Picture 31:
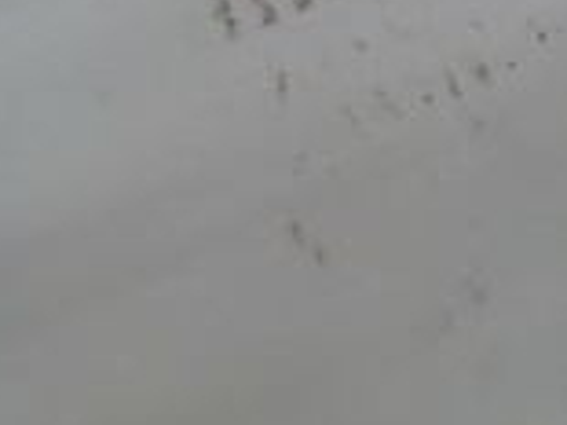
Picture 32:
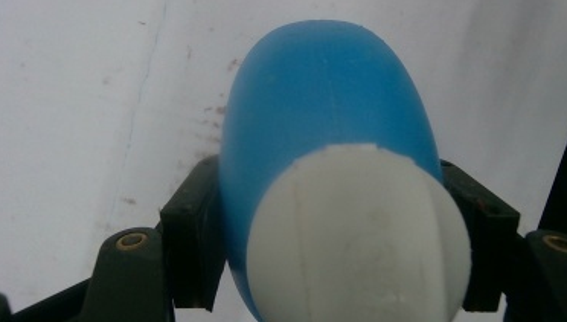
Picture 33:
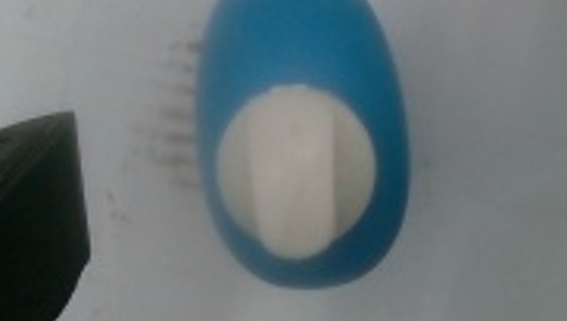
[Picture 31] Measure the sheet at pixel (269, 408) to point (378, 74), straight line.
About 10.7 centimeters apart.

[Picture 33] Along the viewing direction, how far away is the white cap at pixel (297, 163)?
Around 13.1 centimeters.

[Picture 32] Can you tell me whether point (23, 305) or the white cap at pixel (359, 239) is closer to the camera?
The white cap at pixel (359, 239) is closest.

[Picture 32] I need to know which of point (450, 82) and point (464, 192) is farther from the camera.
That would be point (450, 82).

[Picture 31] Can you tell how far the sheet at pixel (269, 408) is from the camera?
Maybe 24.1 centimeters.

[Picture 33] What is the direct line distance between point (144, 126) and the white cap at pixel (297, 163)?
21.3 centimeters or so.

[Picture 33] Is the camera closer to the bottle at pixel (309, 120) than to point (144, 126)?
yes

